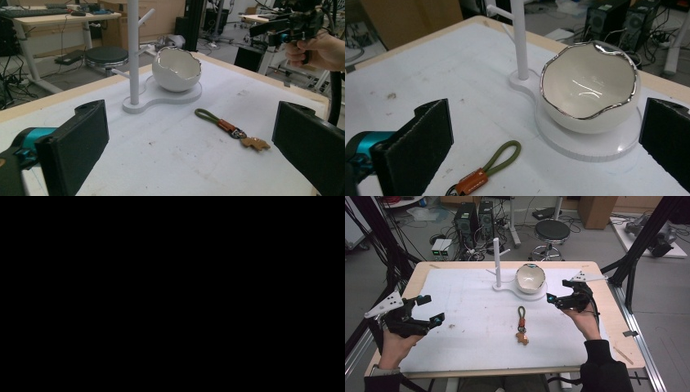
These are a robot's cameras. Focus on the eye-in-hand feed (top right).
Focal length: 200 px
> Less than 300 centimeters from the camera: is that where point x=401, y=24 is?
yes
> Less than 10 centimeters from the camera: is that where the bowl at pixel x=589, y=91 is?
no
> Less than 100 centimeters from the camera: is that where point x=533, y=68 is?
yes
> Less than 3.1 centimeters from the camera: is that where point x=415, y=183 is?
no
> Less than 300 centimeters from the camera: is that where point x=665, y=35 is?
yes
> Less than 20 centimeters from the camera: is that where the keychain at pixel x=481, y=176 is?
no
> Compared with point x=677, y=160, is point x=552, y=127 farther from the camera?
yes
